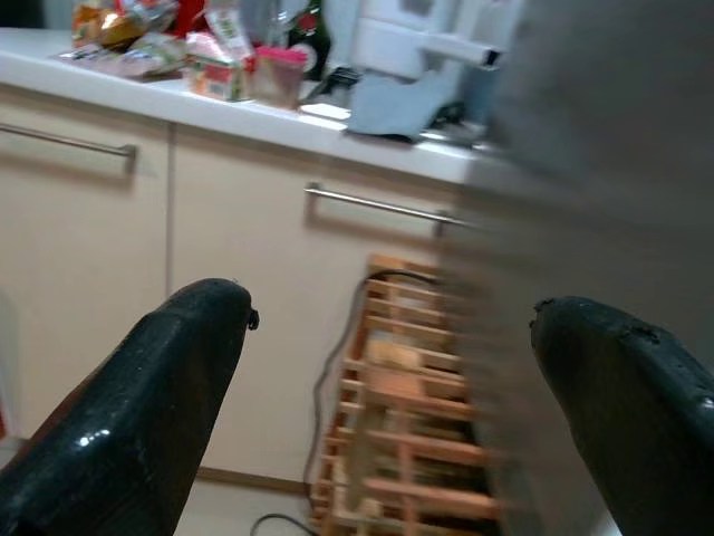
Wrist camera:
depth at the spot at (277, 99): 57.7 centimetres
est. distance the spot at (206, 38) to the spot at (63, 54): 20.7 centimetres
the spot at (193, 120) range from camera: 54.9 centimetres
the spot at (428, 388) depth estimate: 40.6 centimetres
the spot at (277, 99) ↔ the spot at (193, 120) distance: 10.7 centimetres
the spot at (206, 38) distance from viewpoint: 52.5 centimetres
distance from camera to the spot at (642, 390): 6.8 centimetres
